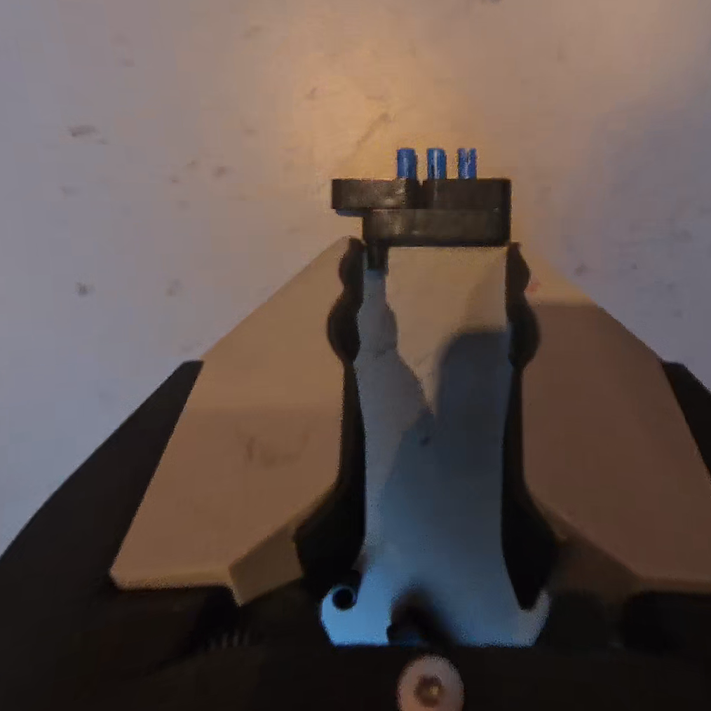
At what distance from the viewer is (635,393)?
83 mm

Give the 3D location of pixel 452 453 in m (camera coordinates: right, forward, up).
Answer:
(0.030, 0.161, -0.027)

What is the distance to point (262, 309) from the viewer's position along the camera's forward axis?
0.358 ft

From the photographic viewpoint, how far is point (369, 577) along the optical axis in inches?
6.76

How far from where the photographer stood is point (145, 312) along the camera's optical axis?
0.548 feet

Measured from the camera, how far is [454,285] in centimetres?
15.3

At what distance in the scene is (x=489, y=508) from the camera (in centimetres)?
16.3

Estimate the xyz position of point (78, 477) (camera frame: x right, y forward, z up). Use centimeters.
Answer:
(-3.5, 8.3, -1.5)

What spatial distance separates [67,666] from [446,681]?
37 mm

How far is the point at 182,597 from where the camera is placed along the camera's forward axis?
6.8 cm

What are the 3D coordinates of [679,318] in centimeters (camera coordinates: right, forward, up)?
(9.1, 14.4, 1.0)

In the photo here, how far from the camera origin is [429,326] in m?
0.156

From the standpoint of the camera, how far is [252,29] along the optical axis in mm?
148
